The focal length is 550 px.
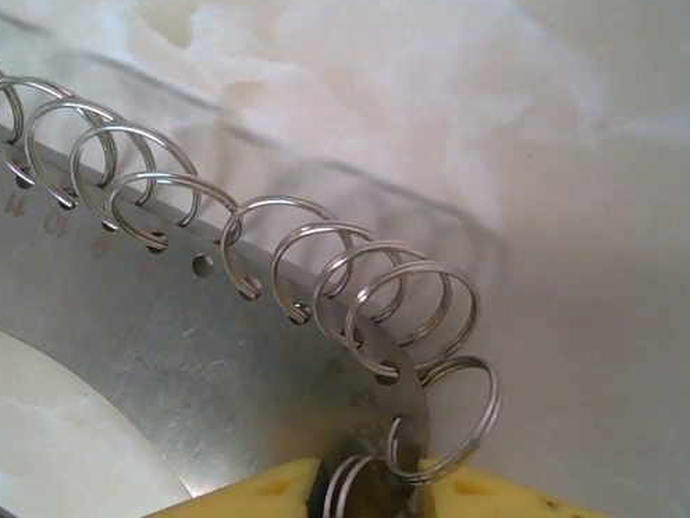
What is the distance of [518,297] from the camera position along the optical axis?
9.5cm

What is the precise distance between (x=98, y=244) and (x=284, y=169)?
0.038 m

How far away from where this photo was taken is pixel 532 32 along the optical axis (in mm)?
99

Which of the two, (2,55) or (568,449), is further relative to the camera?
(2,55)

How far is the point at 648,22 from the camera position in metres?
0.096

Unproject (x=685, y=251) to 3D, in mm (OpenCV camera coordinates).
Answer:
(59, -1, 91)

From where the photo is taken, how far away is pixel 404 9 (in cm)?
10.4

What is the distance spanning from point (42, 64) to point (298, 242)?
0.065 metres

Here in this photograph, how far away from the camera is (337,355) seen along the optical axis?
0.095 m

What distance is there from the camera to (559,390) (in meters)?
0.092

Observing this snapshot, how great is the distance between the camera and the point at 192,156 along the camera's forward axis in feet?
0.350

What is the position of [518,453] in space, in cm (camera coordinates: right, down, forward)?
(3.0, 3.3, 9.2)

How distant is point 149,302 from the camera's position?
102mm

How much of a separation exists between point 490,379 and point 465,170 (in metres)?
0.037

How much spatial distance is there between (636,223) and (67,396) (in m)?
0.109

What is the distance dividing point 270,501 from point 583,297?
61 millimetres

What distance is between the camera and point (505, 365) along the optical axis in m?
0.094

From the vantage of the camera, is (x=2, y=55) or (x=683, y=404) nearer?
(x=683, y=404)

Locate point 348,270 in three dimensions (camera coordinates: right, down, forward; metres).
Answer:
(0.001, 0.002, 0.097)

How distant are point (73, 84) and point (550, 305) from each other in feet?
0.333
